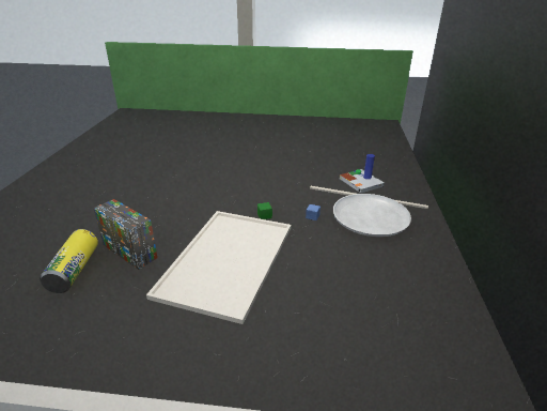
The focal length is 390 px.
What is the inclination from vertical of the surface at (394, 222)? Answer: 90 deg
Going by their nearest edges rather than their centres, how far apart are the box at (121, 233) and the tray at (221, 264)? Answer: 4.5 cm
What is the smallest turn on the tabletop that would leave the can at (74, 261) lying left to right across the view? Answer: 90 deg
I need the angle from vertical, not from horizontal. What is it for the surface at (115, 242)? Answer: 0 deg
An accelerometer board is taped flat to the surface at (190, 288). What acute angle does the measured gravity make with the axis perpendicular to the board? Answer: 0 deg
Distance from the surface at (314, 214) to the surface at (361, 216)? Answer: 11.4 cm
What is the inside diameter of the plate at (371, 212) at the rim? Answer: 17.3 cm
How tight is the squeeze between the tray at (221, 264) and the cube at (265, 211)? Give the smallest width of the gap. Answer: 1.0 cm
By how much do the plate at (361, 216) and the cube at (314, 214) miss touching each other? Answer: 3.0 cm
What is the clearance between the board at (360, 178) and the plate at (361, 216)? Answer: 3.5 cm
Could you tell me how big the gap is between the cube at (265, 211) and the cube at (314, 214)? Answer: 7.9 cm
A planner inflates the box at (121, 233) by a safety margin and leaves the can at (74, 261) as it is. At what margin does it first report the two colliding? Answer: 1.2 cm
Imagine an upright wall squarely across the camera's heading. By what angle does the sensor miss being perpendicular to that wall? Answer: 59 deg
